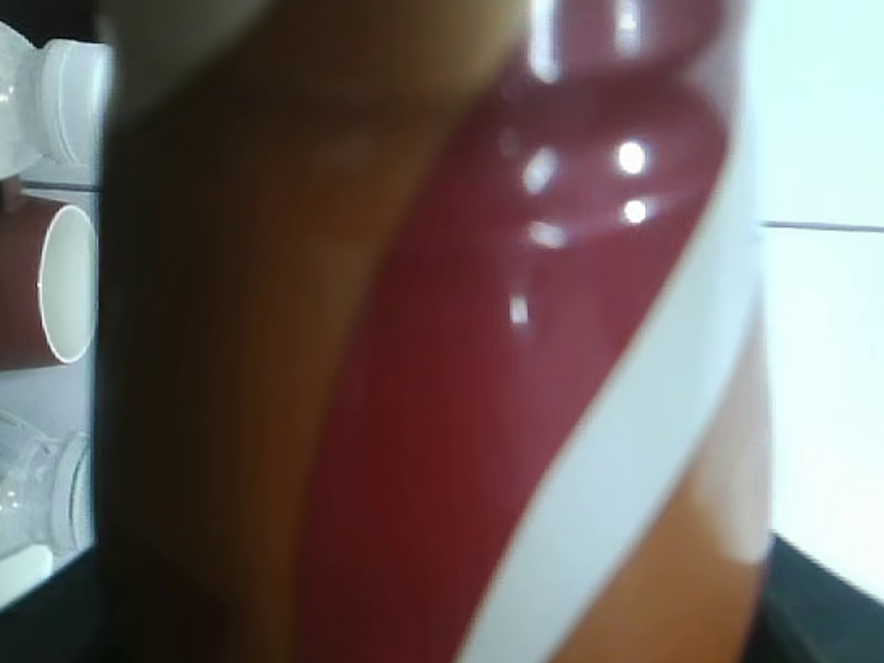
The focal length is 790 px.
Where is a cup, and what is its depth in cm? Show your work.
Location: (8, 260)
Edge pixels: (10, 197), (10, 368)
Size in pixels = 368 - 197 = 171 px
Actual size ≈ 8.0 cm
Depth = focal length × actual size / size in pixels = 790 × 8.0 / 171 = 37.0 cm
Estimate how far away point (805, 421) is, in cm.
47.9
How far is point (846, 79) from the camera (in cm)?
46.9
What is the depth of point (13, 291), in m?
0.344
